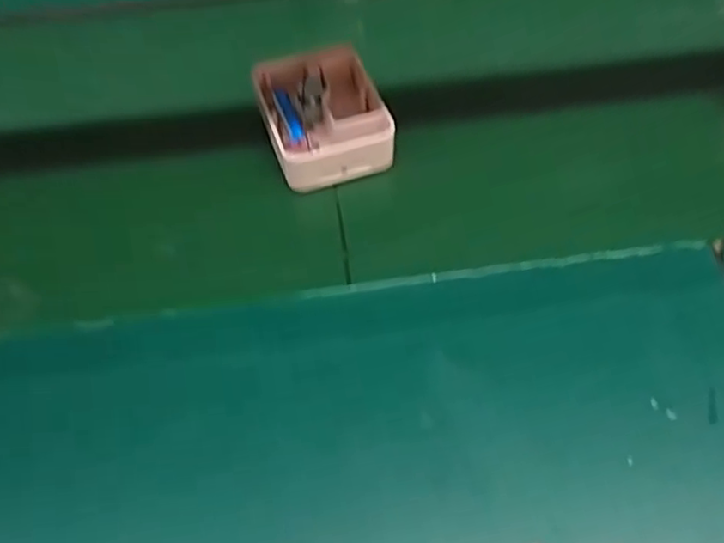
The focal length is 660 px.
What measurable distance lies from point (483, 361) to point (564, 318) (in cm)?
7.4

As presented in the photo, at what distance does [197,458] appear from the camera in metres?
0.447

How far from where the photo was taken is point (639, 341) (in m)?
0.468

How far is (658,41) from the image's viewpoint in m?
0.735

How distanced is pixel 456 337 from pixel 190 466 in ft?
0.664

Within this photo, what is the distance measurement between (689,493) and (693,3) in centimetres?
54.9

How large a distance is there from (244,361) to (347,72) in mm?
293

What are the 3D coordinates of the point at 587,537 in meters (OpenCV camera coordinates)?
(0.135, 0.160, 0.395)

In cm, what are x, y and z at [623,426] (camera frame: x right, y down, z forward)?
(17.0, 10.1, 42.9)

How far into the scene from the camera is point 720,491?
40.7 centimetres

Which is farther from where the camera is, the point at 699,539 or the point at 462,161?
the point at 462,161

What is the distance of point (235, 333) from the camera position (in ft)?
1.556

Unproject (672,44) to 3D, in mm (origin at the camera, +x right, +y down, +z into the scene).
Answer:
(348, -255, 736)

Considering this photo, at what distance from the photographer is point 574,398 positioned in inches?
17.35

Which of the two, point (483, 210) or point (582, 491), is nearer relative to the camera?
point (582, 491)

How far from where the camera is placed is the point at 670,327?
0.473 meters

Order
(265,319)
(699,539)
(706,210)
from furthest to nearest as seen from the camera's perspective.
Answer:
(706,210)
(265,319)
(699,539)

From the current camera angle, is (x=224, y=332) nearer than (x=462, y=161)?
Yes

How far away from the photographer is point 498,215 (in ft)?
2.193

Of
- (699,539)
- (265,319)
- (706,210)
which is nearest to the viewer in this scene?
(699,539)

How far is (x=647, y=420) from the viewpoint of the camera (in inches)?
17.00

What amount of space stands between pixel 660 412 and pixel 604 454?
0.051 meters

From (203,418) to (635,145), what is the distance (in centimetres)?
47.7
